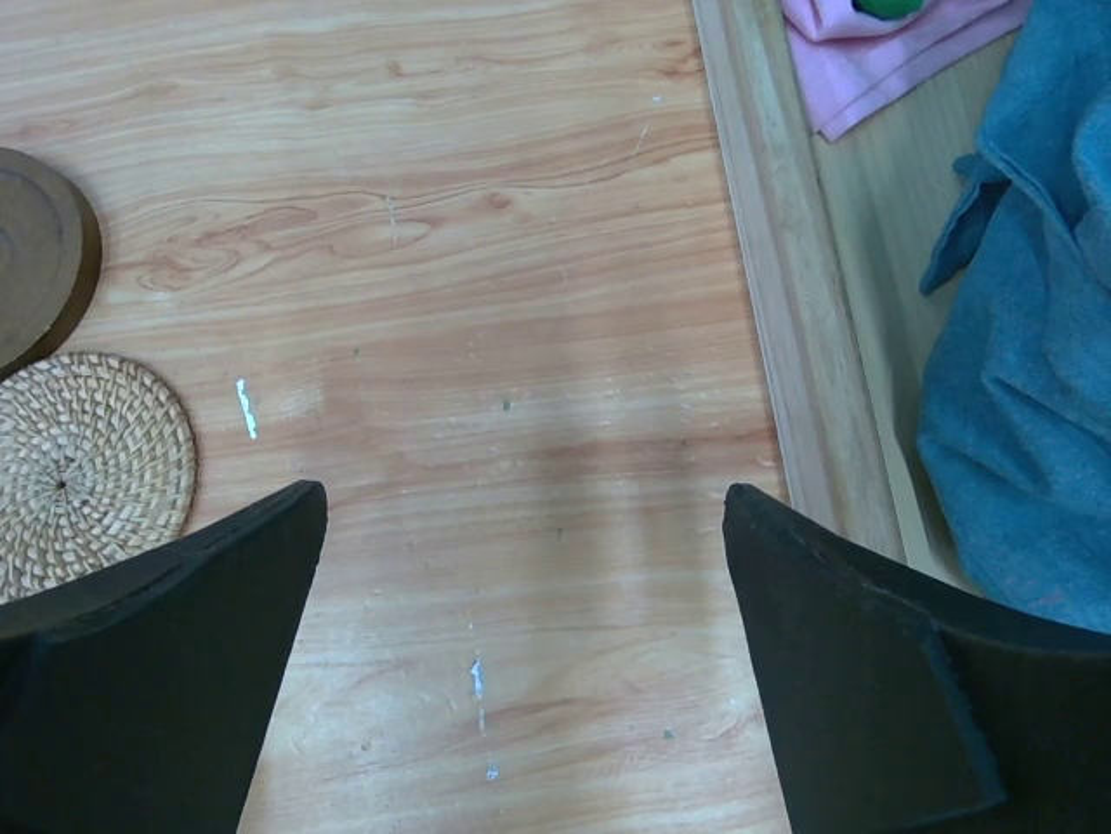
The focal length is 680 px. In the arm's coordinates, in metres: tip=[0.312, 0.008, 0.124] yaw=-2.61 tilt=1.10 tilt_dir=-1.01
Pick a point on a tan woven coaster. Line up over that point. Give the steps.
Tan woven coaster: pixel (98, 452)
Where the gripper would land: (551, 532)
Offset right in the picture ≈ -0.187 m
Offset up in the picture ≈ 0.032 m
Picture right, in the arm's axes = (cos(yaw), sin(yaw)) = (cos(-2.61), sin(-2.61)) = (-0.862, -0.507)
Picture up, in the arm's axes = (-sin(yaw), cos(yaw)) = (0.507, -0.862)
Move = offset right · picture right + offset up · picture up = -0.187 · (-0.862, -0.507) + 0.032 · (0.507, -0.862) = (0.177, 0.067) m
New position = tip + move = (0.312, 0.008) + (0.177, 0.067) = (0.489, 0.075) m
Length of the move = √(0.177² + 0.067²) = 0.189 m
Lined up already (within 0.02 m)? 0.189 ≥ 0.02, so no
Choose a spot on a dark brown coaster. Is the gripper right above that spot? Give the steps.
Dark brown coaster: pixel (47, 221)
Where the gripper would land: (551, 532)
Offset right in the picture ≈ -0.218 m
Offset up in the picture ≈ 0.132 m
Picture right, in the arm's axes = (cos(yaw), sin(yaw)) = (cos(-2.61), sin(-2.61)) = (-0.862, -0.507)
Picture up, in the arm's axes = (-sin(yaw), cos(yaw)) = (0.507, -0.862)
Move = offset right · picture right + offset up · picture up = -0.218 · (-0.862, -0.507) + 0.132 · (0.507, -0.862) = (0.255, -0.003) m
New position = tip + move = (0.312, 0.008) + (0.255, -0.003) = (0.567, 0.005) m
Length of the move = √(0.255² + (-0.003)²) = 0.255 m
Lined up (within 0.02 m)? 0.255 ≥ 0.02, so no
